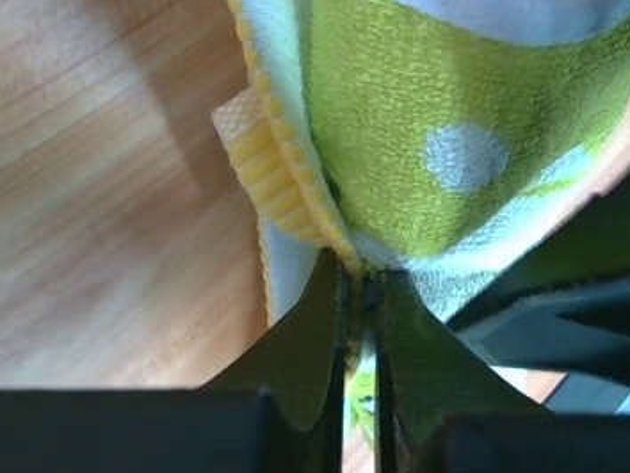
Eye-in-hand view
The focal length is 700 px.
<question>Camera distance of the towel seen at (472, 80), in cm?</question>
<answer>9.4</answer>
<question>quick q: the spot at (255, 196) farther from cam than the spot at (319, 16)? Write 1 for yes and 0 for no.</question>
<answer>1</answer>
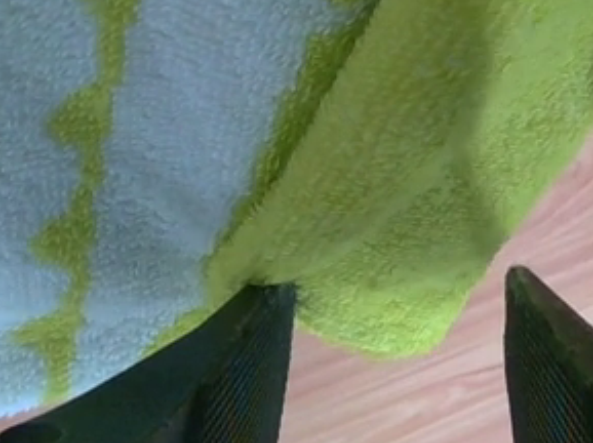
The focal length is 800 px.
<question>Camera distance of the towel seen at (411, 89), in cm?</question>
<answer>10.6</answer>
